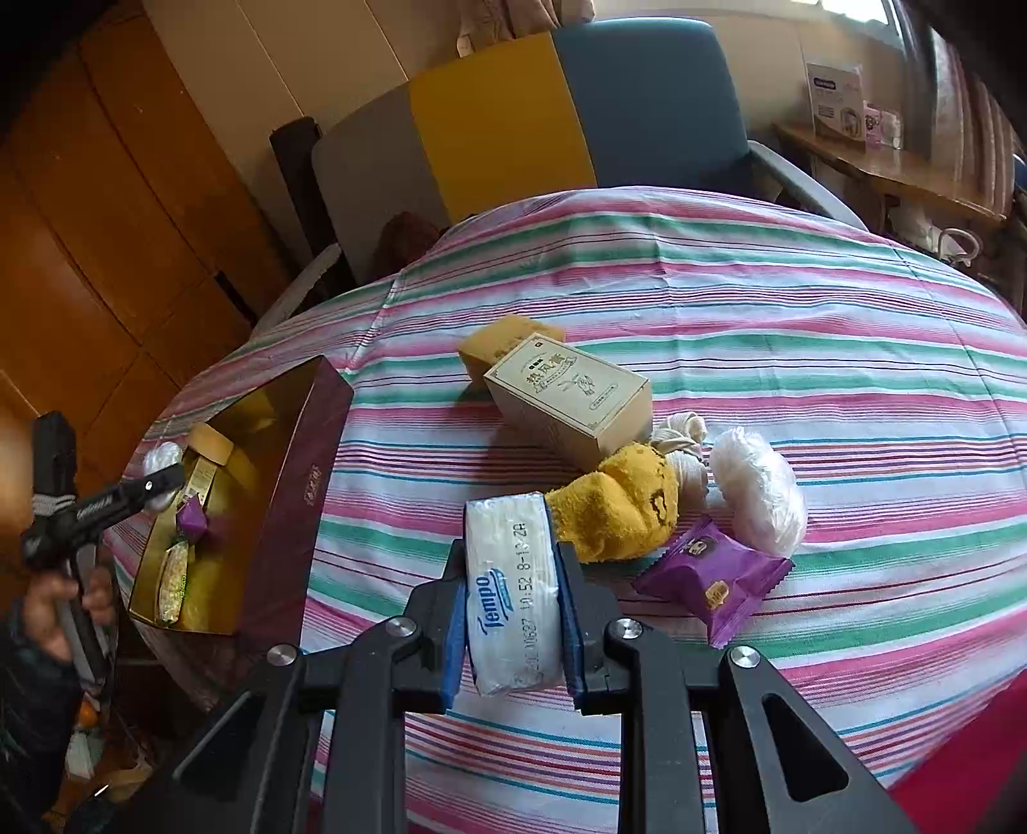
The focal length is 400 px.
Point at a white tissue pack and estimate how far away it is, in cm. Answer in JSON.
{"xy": [513, 589], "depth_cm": 9.1}
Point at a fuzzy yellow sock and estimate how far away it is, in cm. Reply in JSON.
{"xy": [615, 506], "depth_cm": 16.3}
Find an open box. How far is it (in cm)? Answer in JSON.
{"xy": [282, 487], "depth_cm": 25.3}
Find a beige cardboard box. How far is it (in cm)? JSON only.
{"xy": [570, 398], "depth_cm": 22.0}
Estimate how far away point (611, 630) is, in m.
0.07
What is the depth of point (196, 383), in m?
0.73
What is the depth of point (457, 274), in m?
0.45
